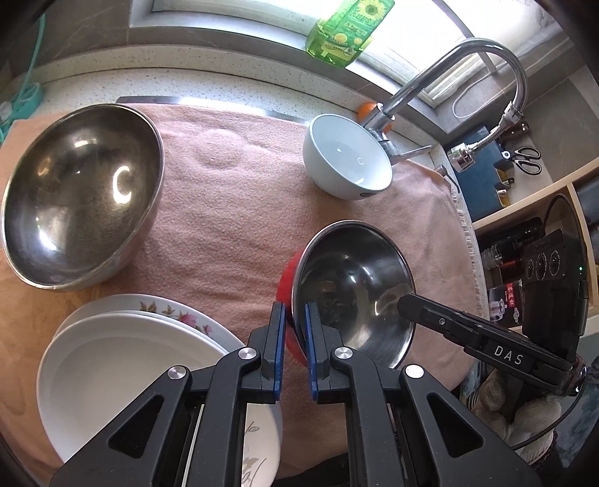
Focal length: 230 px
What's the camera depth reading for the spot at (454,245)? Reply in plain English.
The estimated depth of the spot at (454,245) from the camera is 15.3 inches.
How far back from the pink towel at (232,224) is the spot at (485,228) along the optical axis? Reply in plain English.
Depth-wise, the spot at (485,228) exceeds the pink towel at (232,224) by 9.3 inches.
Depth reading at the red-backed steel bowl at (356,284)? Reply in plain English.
Seen from the camera, the red-backed steel bowl at (356,284) lies at a depth of 7.2 inches.
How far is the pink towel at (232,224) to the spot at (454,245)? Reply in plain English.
Going straight from the pink towel at (232,224) to the spot at (454,245) covers 16.7 inches.
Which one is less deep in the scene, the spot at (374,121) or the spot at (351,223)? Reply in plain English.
Between the spot at (374,121) and the spot at (351,223), the one more in the foreground is the spot at (351,223).
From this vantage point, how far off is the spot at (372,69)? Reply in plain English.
From the viewpoint of this photo, the spot at (372,69) is 16.0 inches away.
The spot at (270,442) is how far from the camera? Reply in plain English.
The photo places the spot at (270,442) at a depth of 4.7 inches.
